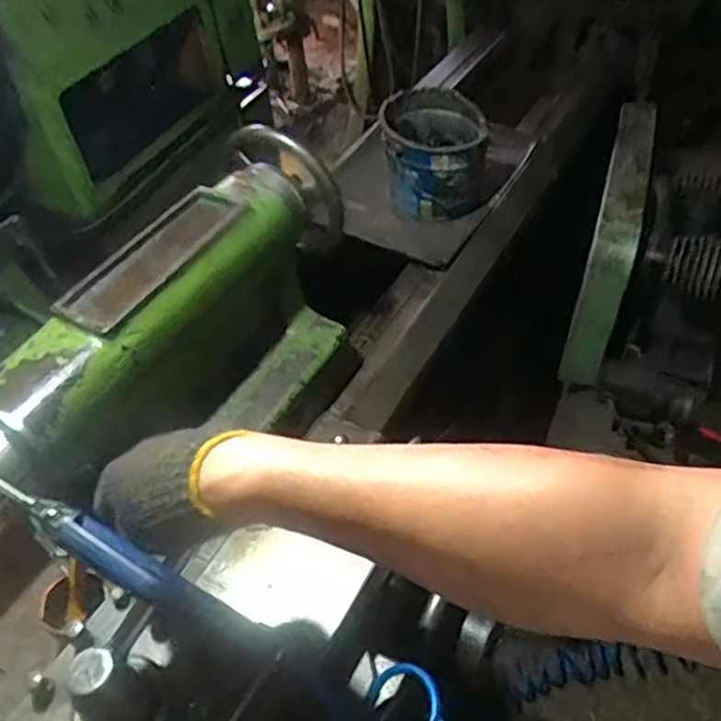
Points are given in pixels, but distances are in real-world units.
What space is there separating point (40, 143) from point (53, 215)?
20.0 cm

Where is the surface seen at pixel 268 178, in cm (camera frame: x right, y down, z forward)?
(-11.9, -23.4, 90.5)

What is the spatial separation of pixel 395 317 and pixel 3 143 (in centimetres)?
124.8

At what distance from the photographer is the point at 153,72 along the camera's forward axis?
1.95 metres

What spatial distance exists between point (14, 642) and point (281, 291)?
0.53m

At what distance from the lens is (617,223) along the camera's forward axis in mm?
1291

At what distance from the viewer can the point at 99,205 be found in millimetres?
2071

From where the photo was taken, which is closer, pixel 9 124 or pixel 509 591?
pixel 509 591

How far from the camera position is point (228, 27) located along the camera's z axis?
2387 millimetres

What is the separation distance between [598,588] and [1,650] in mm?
609

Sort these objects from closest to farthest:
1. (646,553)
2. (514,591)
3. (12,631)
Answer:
(646,553) → (514,591) → (12,631)

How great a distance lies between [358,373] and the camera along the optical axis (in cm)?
97.4

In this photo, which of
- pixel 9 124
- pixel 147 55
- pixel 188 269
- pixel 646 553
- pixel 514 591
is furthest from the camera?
pixel 147 55

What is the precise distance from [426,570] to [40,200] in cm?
181.6

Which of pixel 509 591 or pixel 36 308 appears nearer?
pixel 509 591

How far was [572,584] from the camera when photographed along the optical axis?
0.35 m

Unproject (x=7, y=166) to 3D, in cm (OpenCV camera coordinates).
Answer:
(-89.0, -48.8, 176.9)

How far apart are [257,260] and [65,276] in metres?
1.28

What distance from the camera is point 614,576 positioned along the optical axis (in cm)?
34.5

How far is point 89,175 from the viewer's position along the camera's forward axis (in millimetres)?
2077

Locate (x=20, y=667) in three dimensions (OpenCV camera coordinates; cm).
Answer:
(-33.7, 30.4, 69.5)

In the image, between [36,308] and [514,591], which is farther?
[36,308]

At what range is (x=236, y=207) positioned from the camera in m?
0.88
